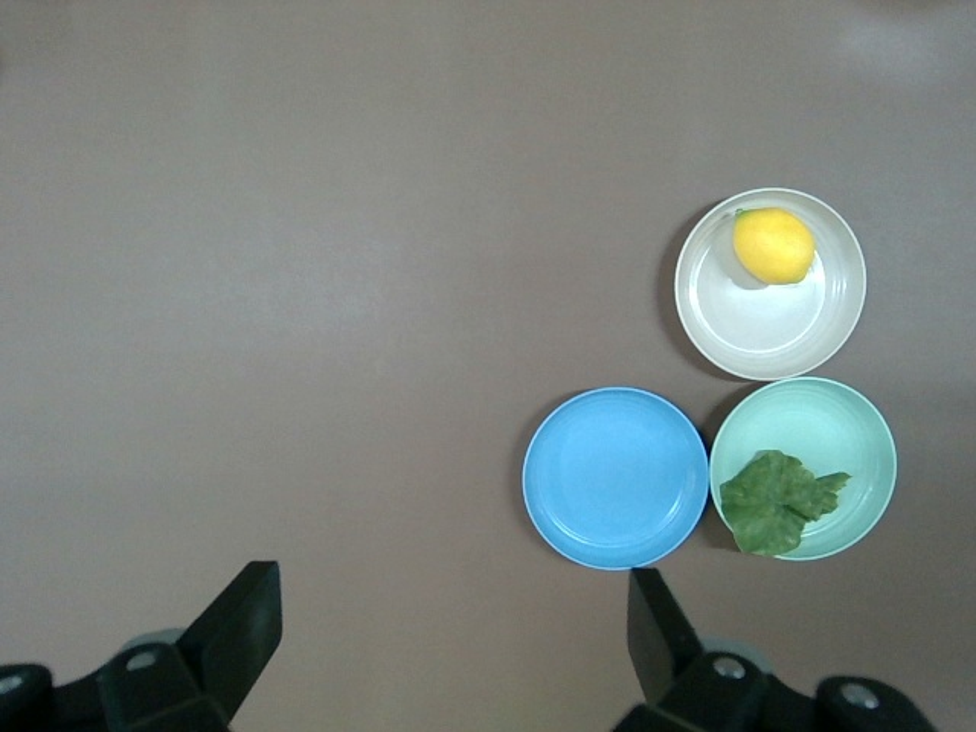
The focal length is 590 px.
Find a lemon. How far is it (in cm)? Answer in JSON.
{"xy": [773, 246], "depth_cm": 56.5}
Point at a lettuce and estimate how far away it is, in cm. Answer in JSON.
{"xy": [773, 499], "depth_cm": 63.3}
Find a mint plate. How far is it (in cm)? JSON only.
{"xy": [839, 427], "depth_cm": 63.3}
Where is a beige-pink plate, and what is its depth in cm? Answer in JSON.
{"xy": [770, 324], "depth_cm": 62.6}
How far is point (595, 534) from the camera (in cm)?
64.8
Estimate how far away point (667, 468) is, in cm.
63.9
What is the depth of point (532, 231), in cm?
63.1
